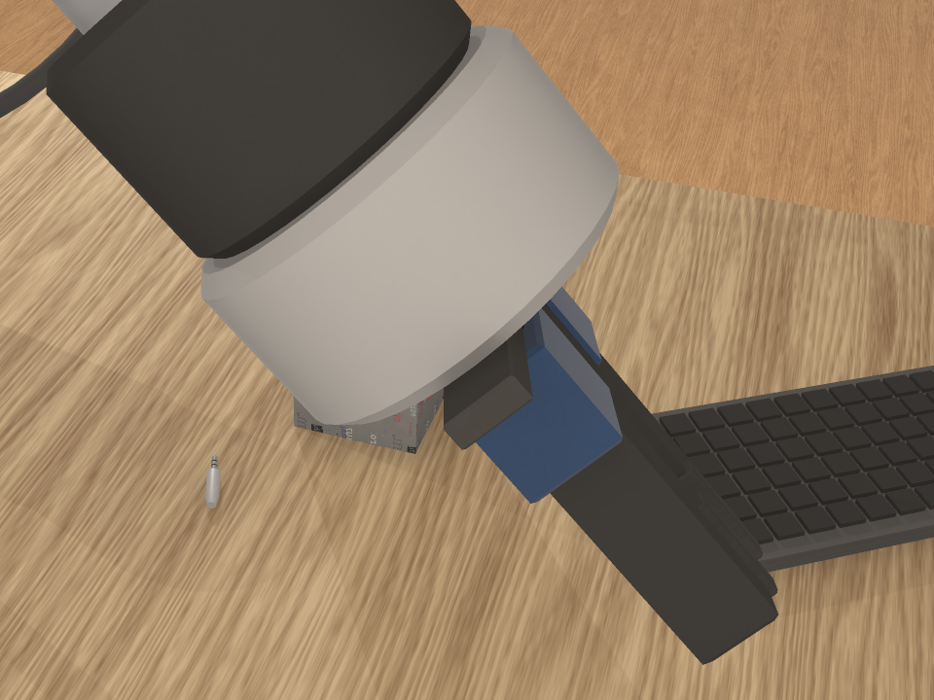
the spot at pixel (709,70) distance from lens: 323.1 cm
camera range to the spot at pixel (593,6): 349.7 cm
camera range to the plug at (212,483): 79.6 cm
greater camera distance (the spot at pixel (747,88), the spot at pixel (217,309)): the spot at pixel (747,88)
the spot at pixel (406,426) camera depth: 82.6 cm
